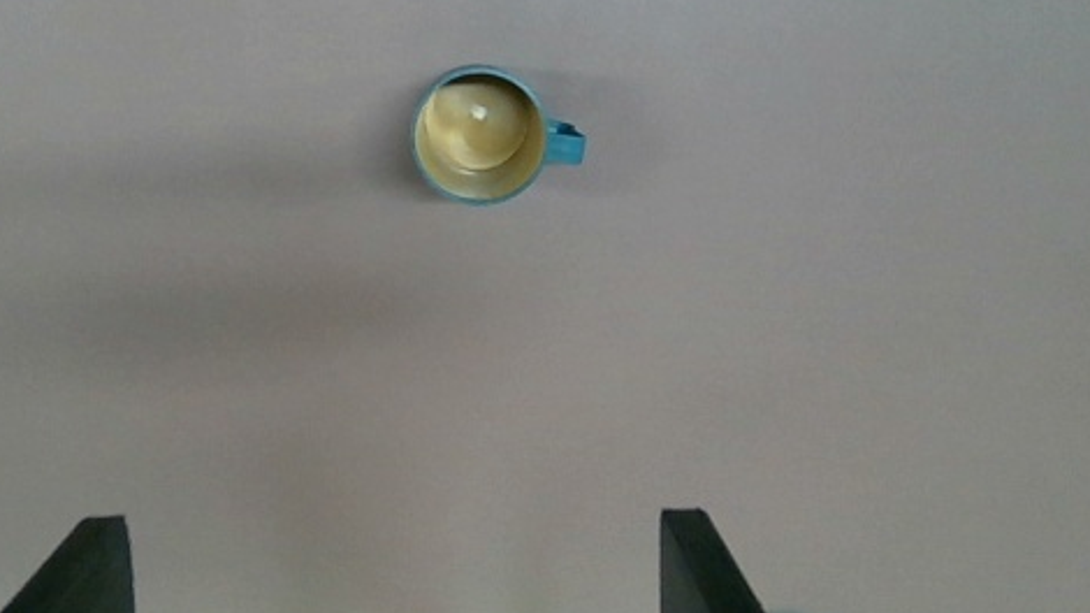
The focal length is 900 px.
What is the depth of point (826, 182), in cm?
63.2
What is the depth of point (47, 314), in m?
0.666
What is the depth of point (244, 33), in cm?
62.1
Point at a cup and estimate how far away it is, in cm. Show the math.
Pixel: (488, 138)
Endpoints: (430, 90), (531, 182)
Size in the image = sqrt((531 - 430)**2 + (182 - 90)**2) = 137 px
Real size ~ 9.6 cm
Depth = focal length * real size / size in the image = 900 * 9.6 / 137 = 63.1 cm
